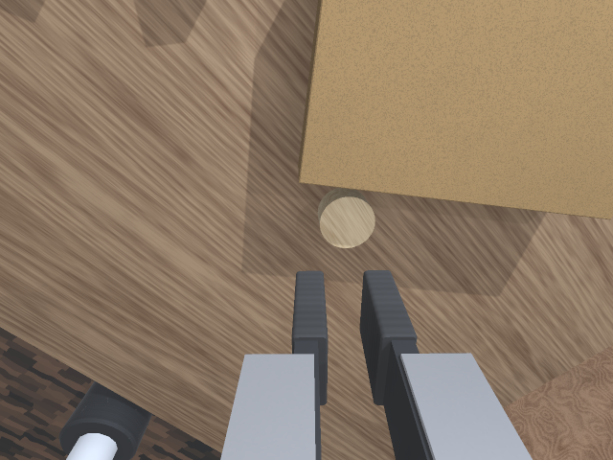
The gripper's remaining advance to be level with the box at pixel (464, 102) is 141 millimeters.
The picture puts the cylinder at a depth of 276 millimeters.
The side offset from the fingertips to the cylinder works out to 20 millimeters right.
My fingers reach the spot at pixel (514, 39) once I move 114 millimeters right, 87 millimeters up and 144 millimeters forward.
